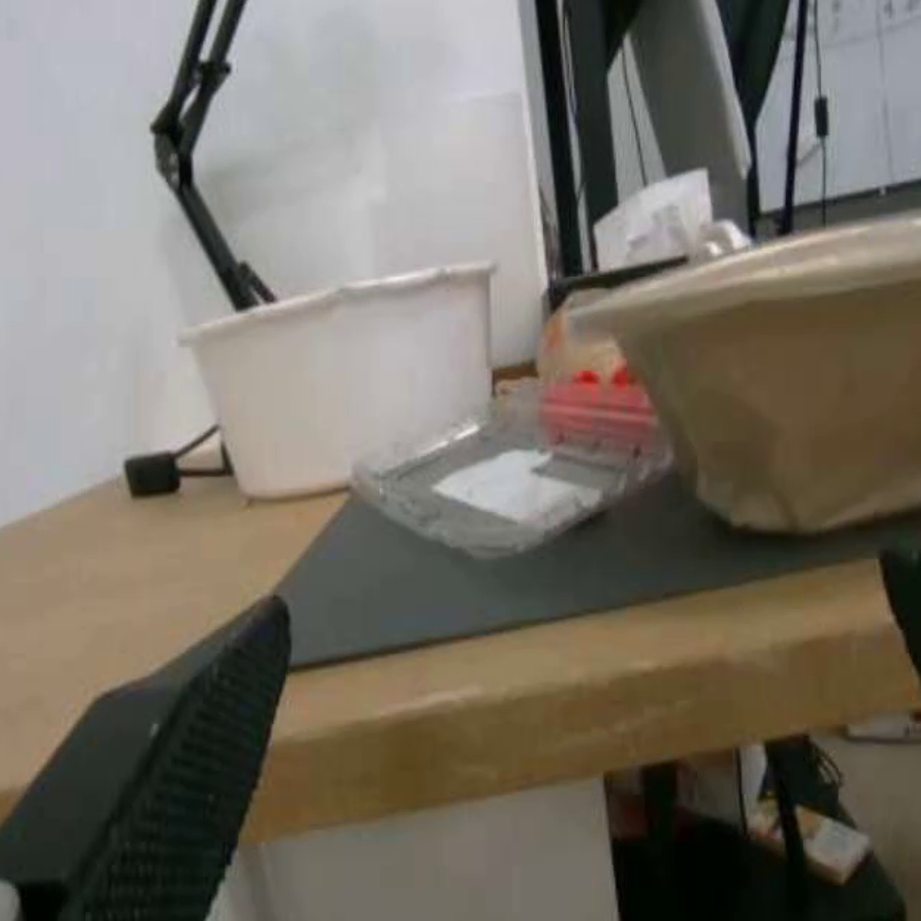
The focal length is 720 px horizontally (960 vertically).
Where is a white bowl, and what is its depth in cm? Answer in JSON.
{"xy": [337, 374], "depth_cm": 44.1}
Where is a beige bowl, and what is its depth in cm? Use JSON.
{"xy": [882, 367], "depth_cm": 20.0}
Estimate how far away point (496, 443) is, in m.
0.440
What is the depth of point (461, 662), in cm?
21.7
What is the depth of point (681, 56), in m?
1.281
